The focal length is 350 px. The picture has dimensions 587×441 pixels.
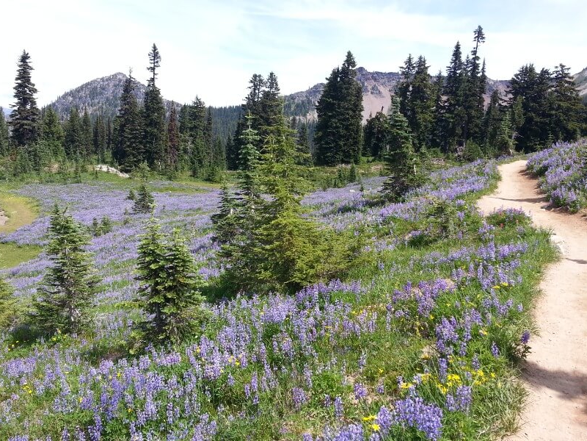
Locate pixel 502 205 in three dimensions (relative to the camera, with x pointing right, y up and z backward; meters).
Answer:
(8.22, 0.59, -14.31)

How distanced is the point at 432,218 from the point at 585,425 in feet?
32.7

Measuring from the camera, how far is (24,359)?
8.46m

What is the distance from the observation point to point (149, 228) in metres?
6.93

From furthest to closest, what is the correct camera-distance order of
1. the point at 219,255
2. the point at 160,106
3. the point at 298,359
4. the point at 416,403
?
the point at 160,106 > the point at 219,255 > the point at 298,359 > the point at 416,403

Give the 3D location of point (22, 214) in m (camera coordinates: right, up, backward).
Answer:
(-30.27, 0.70, -38.27)

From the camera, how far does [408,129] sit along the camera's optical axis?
1958 cm

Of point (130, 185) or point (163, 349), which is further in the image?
point (130, 185)

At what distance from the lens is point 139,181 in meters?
62.0

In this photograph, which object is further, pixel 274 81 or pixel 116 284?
pixel 274 81

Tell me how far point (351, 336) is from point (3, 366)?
8.16m

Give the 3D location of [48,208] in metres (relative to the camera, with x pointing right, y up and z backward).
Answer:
(-28.41, 1.41, -39.91)

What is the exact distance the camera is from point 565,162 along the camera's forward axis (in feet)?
59.5

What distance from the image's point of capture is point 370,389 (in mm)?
5163

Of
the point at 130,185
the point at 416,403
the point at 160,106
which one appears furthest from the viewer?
the point at 160,106

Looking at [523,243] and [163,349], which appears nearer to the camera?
[163,349]

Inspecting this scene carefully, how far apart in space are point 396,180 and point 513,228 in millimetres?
9415

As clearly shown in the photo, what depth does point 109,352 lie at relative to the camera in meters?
8.19

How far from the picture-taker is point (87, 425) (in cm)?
502

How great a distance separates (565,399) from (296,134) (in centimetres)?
805

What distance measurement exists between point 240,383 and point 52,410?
3273 millimetres

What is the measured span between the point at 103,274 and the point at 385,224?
13.9 metres

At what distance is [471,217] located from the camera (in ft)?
42.8
